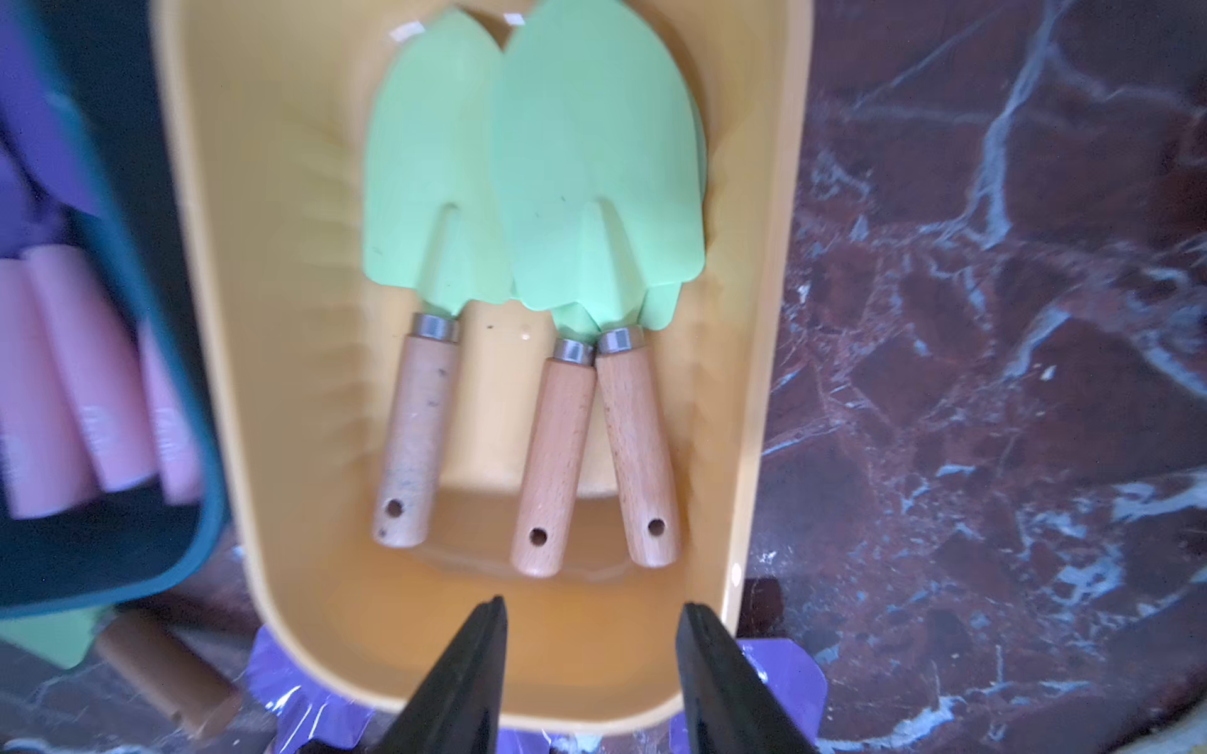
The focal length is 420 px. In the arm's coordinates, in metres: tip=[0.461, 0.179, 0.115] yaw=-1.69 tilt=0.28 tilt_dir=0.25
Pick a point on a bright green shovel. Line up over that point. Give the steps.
Bright green shovel: at (434, 234)
Going straight down, the gripper lands at: (611, 478)
Error right in the picture ≈ -0.074 m
Error up in the picture ≈ 0.087 m
Picture right, in the arm's axes = (cos(yaw), sin(yaw)) = (cos(-1.69), sin(-1.69)) = (-0.119, -0.993)
Picture up, in the arm's axes = (-sin(yaw), cos(yaw)) = (0.993, -0.119)
Move = error right · picture right + error up · picture up = -0.074 · (-0.119, -0.993) + 0.087 · (0.993, -0.119) = (0.095, 0.063) m
New position = tip + move = (0.461, 0.179) + (0.095, 0.063) = (0.556, 0.242) m
Distance to move = √(0.095² + 0.063²) = 0.114 m
Lined up before moving (within 0.02 m)? 0.114 ≥ 0.02, so no
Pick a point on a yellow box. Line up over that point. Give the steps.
Yellow box: at (270, 69)
Going straight down, the gripper lands at: (611, 478)
Error right in the picture ≈ -0.107 m
Error up in the picture ≈ 0.128 m
Picture right, in the arm's axes = (cos(yaw), sin(yaw)) = (cos(-1.69), sin(-1.69)) = (-0.119, -0.993)
Picture up, in the arm's axes = (-sin(yaw), cos(yaw)) = (0.993, -0.119)
Move = error right · picture right + error up · picture up = -0.107 · (-0.119, -0.993) + 0.128 · (0.993, -0.119) = (0.140, 0.091) m
New position = tip + move = (0.461, 0.179) + (0.140, 0.091) = (0.601, 0.270) m
Distance to move = √(0.140² + 0.091²) = 0.167 m
Lined up before moving (within 0.02 m)? 0.167 ≥ 0.02, so no
